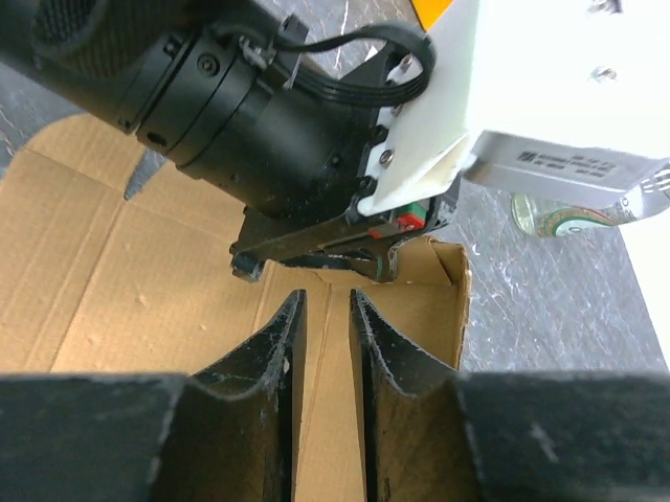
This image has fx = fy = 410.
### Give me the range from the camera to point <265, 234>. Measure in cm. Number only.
15.8

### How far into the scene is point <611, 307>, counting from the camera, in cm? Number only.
52.7

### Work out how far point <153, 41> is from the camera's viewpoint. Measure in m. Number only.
0.102

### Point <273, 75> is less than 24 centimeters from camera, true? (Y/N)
Y

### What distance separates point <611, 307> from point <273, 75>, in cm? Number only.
57.2

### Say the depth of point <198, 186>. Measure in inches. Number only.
9.5

